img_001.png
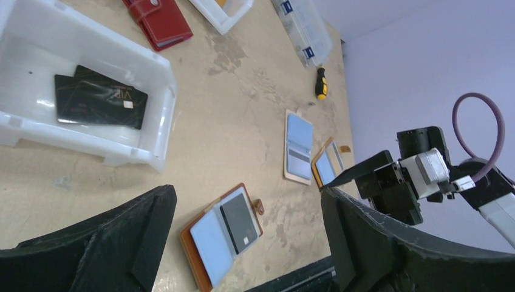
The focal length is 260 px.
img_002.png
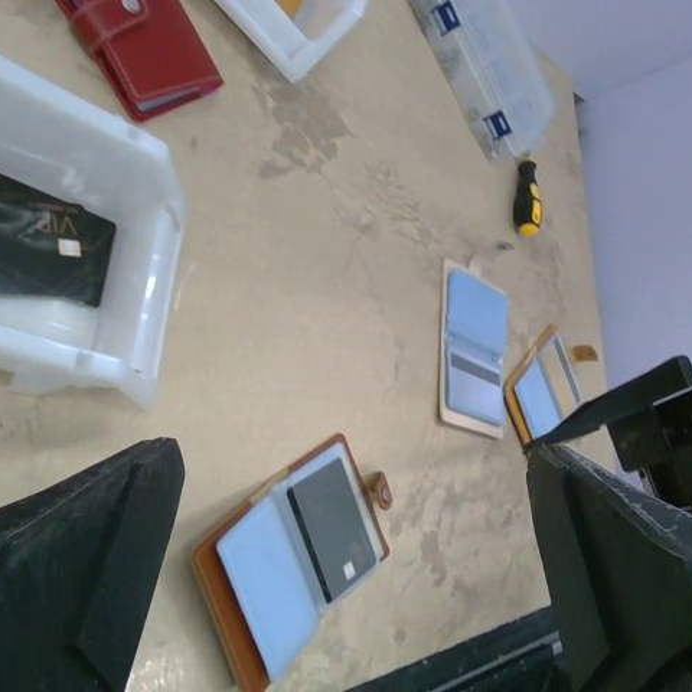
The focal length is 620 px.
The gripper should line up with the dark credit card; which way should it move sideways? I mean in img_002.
Left.

